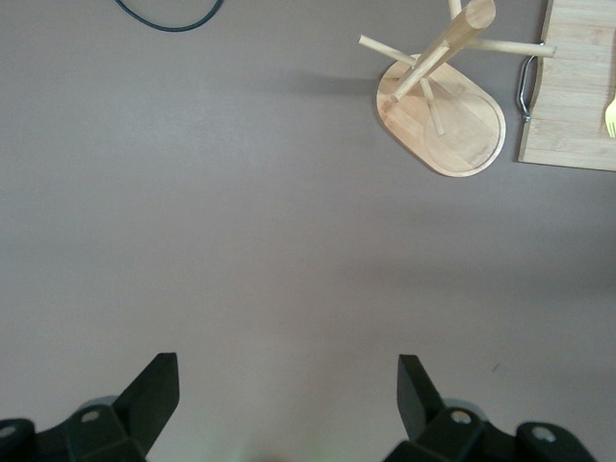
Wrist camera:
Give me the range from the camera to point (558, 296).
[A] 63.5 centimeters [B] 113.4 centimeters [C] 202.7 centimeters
A
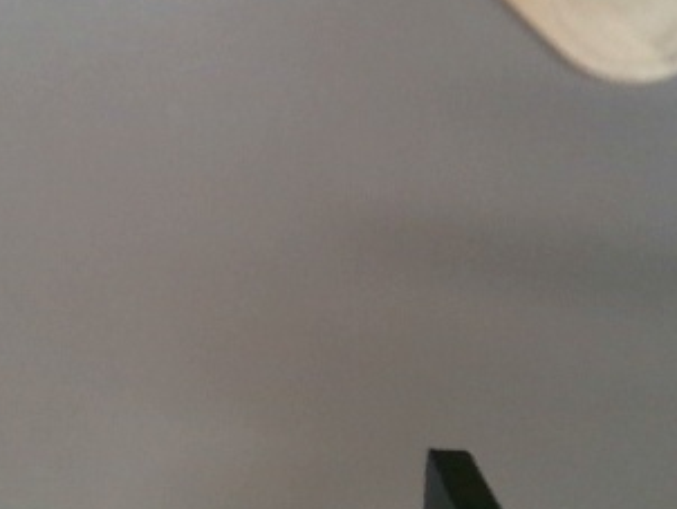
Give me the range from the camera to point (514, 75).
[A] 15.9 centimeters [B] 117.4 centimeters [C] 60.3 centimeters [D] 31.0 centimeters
C
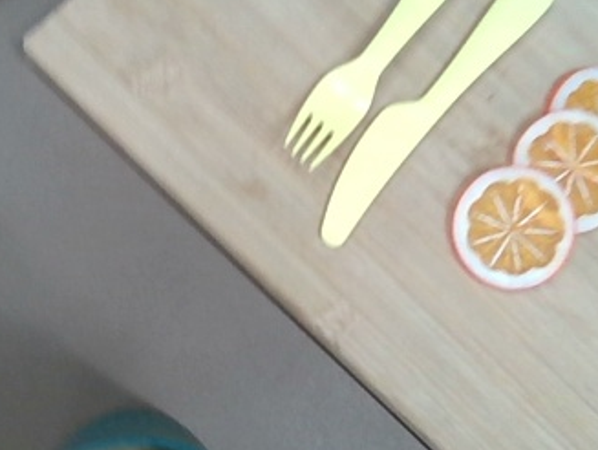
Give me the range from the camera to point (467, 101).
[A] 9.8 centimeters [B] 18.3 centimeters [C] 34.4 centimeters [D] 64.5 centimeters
C
